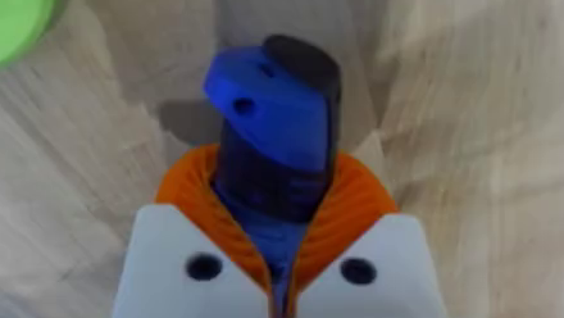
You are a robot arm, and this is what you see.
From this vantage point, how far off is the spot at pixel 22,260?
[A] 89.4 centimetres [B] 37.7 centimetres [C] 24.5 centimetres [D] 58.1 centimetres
[C]
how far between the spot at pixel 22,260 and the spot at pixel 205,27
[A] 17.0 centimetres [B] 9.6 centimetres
[A]
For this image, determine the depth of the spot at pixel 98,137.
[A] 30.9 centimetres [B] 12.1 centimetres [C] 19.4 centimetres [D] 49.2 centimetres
[C]
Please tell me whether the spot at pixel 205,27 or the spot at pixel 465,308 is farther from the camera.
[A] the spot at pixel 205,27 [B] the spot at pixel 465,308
[B]
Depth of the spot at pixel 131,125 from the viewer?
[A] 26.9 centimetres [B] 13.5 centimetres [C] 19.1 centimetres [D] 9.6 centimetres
[C]
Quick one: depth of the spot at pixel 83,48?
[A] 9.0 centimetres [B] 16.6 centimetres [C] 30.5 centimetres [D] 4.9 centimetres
[B]
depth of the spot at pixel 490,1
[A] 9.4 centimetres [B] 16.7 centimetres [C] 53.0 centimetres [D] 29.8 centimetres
[B]
